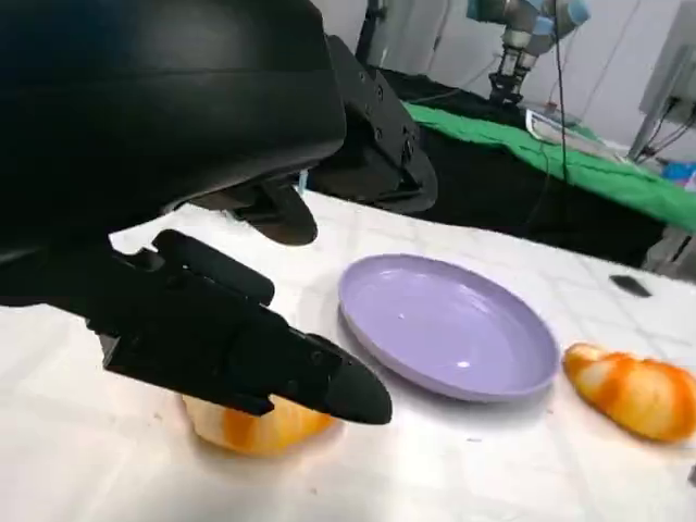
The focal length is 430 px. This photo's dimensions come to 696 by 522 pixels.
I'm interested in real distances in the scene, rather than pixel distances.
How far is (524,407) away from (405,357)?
99 mm

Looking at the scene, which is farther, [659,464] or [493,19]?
[493,19]

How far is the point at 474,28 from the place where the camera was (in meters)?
1.842

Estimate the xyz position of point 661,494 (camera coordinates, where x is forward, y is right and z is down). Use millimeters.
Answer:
(284, 206, 156)

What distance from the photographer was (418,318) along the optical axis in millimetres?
395

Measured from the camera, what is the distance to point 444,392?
293mm

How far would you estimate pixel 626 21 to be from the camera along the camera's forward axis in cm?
180.9

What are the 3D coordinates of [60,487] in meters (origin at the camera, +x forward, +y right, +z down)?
(0.200, -0.139, 0.107)

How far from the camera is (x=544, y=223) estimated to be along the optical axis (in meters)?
0.890

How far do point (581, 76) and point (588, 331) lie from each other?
6.196 ft

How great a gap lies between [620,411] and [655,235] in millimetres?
716

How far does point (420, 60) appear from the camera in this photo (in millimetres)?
1920

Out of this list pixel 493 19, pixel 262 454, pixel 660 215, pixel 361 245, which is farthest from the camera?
pixel 493 19

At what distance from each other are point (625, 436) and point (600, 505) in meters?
0.084

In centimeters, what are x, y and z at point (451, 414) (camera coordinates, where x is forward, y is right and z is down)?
(30.3, 6.9, 10.8)

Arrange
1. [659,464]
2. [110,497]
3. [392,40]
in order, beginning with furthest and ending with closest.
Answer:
[392,40]
[659,464]
[110,497]

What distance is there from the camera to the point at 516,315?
41.4 cm

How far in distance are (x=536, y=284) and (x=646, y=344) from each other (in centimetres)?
13.2

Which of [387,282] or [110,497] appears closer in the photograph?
[110,497]

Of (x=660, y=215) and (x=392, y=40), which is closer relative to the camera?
(x=660, y=215)

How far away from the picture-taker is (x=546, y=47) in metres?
1.273

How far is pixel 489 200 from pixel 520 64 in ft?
1.984

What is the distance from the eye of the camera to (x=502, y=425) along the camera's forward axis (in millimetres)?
306
